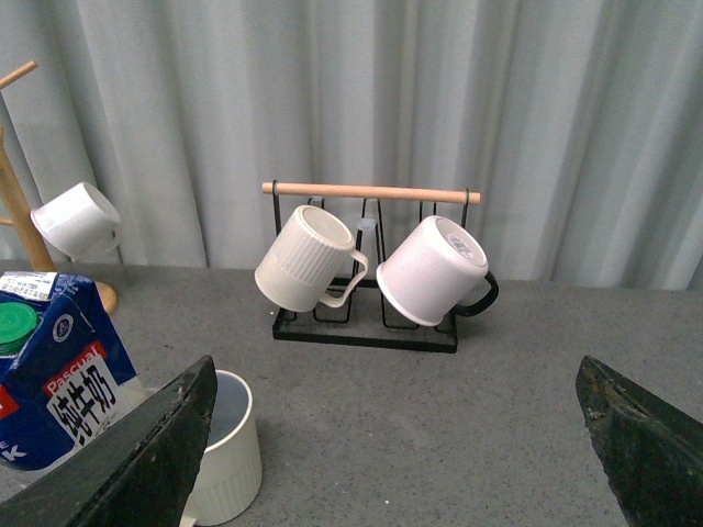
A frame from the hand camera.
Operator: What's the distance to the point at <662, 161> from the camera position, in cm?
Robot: ~57.0 centimetres
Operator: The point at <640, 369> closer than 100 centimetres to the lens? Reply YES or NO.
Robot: YES
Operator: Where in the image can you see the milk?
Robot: <55, 373>
